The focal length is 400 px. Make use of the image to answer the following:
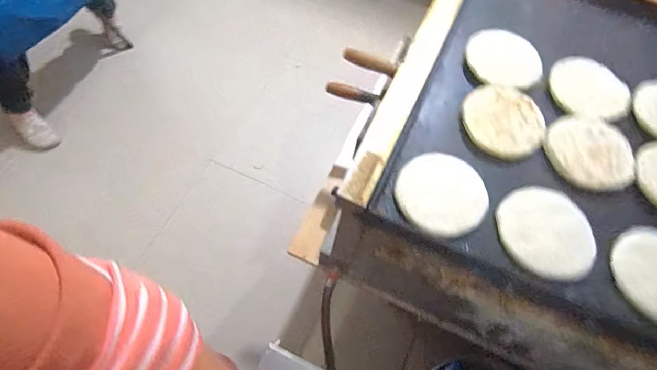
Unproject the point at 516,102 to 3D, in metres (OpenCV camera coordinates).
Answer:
(0.297, -0.130, 0.635)

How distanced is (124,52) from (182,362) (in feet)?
5.618

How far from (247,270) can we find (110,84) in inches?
37.41

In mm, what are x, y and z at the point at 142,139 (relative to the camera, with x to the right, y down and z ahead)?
(-723, -178, 1569)

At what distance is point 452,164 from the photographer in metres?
0.583

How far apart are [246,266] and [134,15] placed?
1.181m

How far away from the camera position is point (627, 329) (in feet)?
1.651

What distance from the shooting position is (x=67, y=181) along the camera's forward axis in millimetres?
1432

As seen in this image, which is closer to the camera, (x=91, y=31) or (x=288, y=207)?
(x=288, y=207)

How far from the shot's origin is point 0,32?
118.5cm

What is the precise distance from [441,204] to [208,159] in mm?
1168

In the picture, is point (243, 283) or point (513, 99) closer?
point (513, 99)

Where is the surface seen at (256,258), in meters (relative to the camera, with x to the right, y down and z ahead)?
(-0.242, 0.250, 1.367)

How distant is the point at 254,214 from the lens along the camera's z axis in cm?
145.2

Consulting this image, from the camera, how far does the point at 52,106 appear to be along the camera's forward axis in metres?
1.502

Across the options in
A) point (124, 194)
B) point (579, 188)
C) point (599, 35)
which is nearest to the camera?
point (579, 188)

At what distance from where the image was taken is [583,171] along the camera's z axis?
0.599 meters

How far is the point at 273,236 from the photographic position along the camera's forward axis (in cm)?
139.6

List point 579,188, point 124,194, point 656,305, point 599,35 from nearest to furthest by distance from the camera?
point 656,305 < point 579,188 < point 599,35 < point 124,194

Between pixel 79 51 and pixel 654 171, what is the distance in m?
1.908

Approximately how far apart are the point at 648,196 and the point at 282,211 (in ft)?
3.492

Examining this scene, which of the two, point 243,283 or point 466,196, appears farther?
point 243,283

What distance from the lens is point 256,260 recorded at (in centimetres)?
136.2
